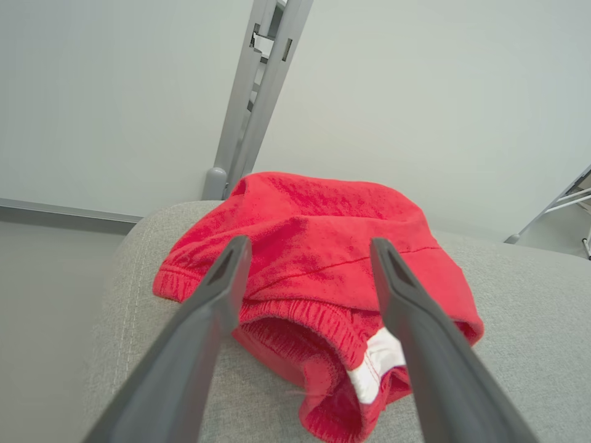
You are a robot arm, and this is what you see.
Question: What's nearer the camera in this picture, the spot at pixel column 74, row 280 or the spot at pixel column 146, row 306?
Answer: the spot at pixel column 146, row 306

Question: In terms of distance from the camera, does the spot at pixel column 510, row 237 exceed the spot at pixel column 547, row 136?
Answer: yes

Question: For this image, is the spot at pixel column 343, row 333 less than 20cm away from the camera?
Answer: yes

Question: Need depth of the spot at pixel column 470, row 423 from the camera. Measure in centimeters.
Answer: 5.3cm

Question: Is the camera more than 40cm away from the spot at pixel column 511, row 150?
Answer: yes

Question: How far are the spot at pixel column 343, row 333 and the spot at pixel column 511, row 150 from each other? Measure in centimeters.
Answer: 83.0cm

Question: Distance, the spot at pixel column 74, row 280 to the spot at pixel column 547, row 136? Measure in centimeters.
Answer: 111.8cm

